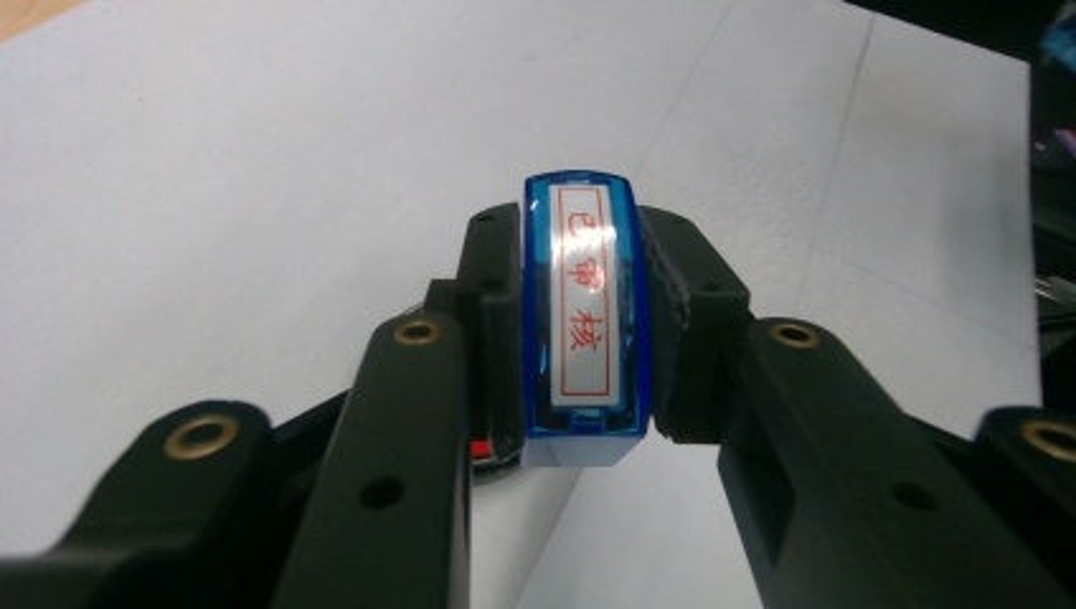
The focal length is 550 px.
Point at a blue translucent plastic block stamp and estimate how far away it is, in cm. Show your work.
Position in the image: (584, 255)
Edges: (586, 171), (586, 465)
Apparent span = 465 − 171 = 294 px
Physical span ≈ 6.0 cm
Depth = focal length × physical span ÷ apparent span = 550 × 6.0 ÷ 294 = 11.2 cm
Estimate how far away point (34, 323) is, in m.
0.194
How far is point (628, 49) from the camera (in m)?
0.327
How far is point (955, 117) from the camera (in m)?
0.334
